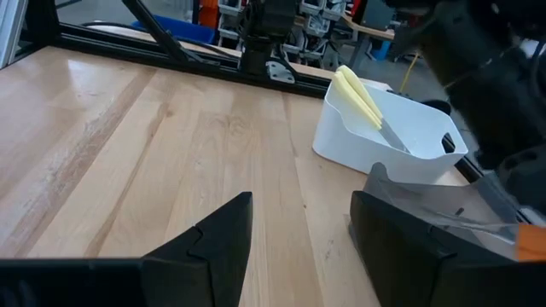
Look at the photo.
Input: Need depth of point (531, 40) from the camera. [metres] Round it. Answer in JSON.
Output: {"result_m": 0.19}
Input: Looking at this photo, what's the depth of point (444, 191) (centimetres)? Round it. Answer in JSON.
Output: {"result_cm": 36}
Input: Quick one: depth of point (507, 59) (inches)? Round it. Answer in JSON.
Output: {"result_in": 8}
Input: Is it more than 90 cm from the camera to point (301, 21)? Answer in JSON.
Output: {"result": true}
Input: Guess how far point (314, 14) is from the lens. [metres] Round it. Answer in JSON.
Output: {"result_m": 1.89}
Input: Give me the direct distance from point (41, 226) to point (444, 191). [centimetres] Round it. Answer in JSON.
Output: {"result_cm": 44}
